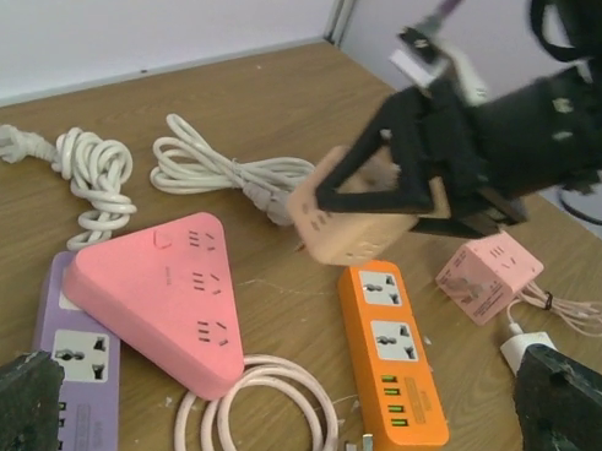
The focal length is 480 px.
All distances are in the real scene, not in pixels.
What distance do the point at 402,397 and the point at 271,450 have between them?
0.326 feet

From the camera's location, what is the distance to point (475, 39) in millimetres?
692

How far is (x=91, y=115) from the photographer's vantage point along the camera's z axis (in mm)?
506

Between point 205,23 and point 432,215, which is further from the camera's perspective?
point 205,23

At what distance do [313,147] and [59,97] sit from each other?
29.2 cm

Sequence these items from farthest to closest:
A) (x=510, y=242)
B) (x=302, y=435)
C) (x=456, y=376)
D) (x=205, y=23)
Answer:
(x=205, y=23)
(x=510, y=242)
(x=456, y=376)
(x=302, y=435)

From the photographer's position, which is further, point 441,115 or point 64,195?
point 64,195

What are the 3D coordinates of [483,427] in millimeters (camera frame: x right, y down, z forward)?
(144, 159, 390)

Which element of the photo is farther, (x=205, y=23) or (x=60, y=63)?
(x=205, y=23)

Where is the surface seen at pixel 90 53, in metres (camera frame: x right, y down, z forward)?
(-0.247, -0.202, 0.544)

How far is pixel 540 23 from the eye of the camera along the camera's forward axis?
235 mm

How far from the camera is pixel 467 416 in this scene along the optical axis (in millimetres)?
392

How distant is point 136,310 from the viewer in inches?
12.10

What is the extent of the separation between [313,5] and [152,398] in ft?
2.16

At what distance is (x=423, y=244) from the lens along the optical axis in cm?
51.6

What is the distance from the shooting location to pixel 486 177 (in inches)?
9.60

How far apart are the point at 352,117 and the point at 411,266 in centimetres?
25.4

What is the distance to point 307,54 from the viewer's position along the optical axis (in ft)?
2.44

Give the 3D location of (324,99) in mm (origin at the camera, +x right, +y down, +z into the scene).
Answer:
(32, -175, 664)

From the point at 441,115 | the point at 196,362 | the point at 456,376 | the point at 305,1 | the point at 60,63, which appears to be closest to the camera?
the point at 441,115

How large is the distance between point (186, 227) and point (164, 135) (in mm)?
179

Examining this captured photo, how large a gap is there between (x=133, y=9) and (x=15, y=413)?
567 mm

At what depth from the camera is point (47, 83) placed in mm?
533
